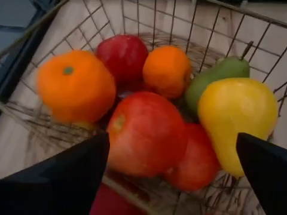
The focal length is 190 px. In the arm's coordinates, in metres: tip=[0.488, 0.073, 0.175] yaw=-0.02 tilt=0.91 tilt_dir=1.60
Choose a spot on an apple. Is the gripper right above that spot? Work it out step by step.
Apple: pixel (145, 134)
Spot straight below the gripper: (175, 185)
Offset right in the picture ≈ -0.022 m
Offset up in the picture ≈ 0.022 m
Picture right, in the arm's axes = (cos(yaw), sin(yaw)) = (cos(-0.02), sin(-0.02)) = (1.000, -0.020)
Picture up, in the arm's axes = (-sin(yaw), cos(yaw)) = (0.020, 1.000)
Move = offset right · picture right + offset up · picture up = -0.022 · (1.000, -0.020) + 0.022 · (0.020, 1.000) = (-0.022, 0.022) m
New position = tip + move = (0.488, 0.073) + (-0.022, 0.022) = (0.466, 0.095) m
Distance to move = √((-0.022)² + 0.022²) = 0.031 m
Lined up (within 0.02 m)? 0.031 ≥ 0.02, so no
